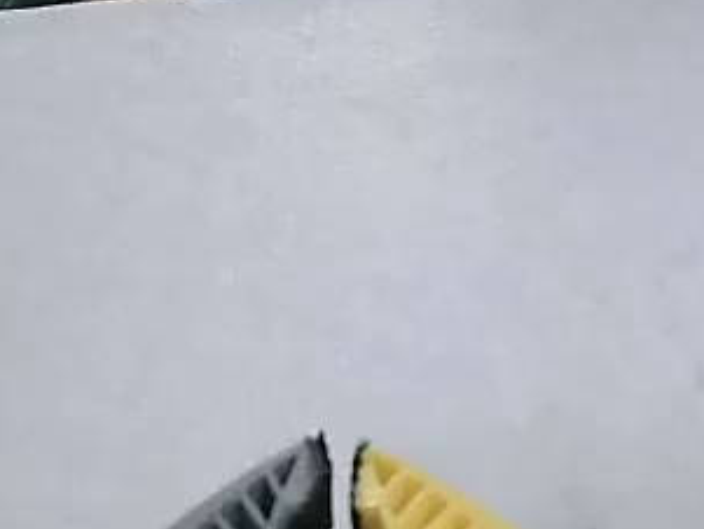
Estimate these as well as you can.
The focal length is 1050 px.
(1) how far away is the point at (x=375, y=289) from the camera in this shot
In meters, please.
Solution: 0.314 meters
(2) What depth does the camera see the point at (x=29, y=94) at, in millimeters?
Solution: 445 millimeters
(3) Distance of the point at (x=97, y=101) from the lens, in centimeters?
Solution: 42.9 centimeters
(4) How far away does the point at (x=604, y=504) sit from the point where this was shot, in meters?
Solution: 0.243 meters
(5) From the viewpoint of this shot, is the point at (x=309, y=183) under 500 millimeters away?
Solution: yes
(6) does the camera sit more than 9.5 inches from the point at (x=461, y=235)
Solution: yes
